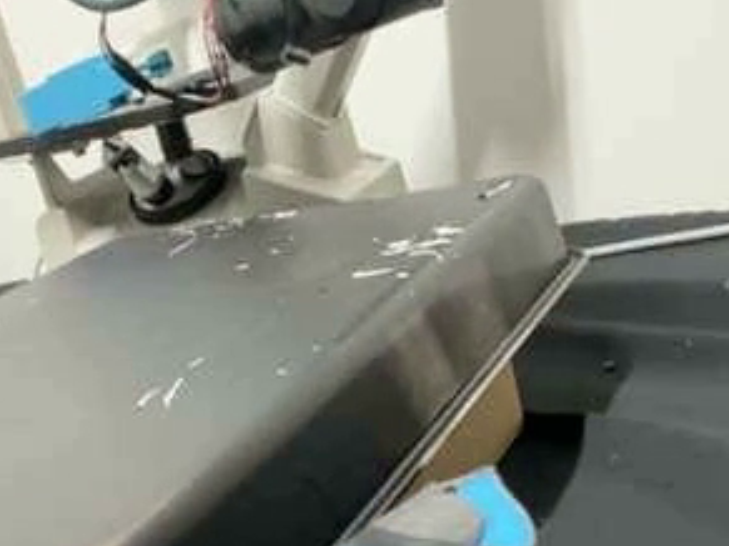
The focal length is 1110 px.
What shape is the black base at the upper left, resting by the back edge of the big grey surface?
Round, like a disc
Is pixel (482, 269) out past 20 centimetres from the camera?
yes
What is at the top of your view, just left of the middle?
It is a dark, roughly cylindrical part with thin wires beside it.
Figure out whether the dark metal tray near (111, 404) or pixel (439, 244) is nearer the camera.
the dark metal tray near (111, 404)
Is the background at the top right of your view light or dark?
Light, off-white
